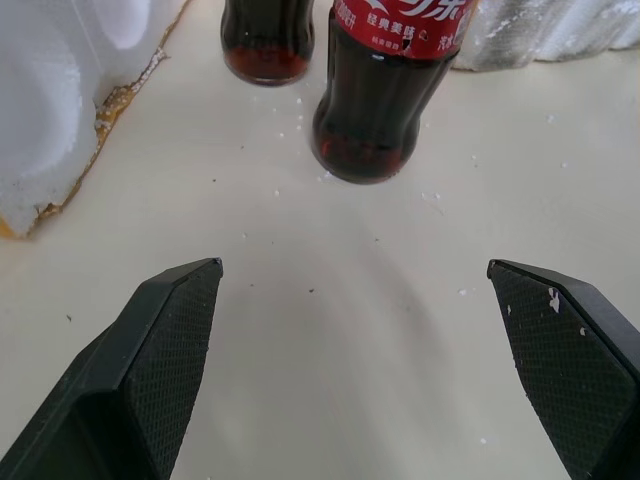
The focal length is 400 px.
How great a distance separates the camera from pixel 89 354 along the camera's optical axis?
0.063 metres

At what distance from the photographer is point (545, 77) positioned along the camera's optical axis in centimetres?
29.7

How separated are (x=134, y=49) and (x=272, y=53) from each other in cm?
8.1

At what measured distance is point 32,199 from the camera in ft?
0.575

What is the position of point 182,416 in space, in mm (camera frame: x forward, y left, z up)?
(75, 26, -34)

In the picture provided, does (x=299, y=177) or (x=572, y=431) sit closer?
(x=572, y=431)

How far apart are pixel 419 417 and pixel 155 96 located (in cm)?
22.2

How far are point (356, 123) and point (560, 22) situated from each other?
197 millimetres

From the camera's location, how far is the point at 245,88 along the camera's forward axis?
0.245 m

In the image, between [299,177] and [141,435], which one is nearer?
[141,435]

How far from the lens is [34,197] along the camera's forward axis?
0.176 metres

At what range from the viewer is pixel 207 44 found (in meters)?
0.262

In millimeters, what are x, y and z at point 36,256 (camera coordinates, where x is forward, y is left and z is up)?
(173, 126, -7)

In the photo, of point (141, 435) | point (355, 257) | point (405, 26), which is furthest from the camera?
point (355, 257)

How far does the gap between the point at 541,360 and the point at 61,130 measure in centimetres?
21.3

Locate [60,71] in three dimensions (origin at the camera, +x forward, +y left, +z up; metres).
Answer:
(0.177, 0.118, 0.077)

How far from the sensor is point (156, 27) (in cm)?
25.0

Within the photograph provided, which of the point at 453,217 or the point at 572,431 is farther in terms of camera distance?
the point at 453,217

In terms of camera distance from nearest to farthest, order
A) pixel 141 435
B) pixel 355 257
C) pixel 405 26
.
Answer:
pixel 141 435, pixel 405 26, pixel 355 257

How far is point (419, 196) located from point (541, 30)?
16.2cm

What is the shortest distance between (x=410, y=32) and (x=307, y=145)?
98mm

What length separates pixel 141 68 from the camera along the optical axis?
238 mm

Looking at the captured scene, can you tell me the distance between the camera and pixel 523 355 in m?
0.087
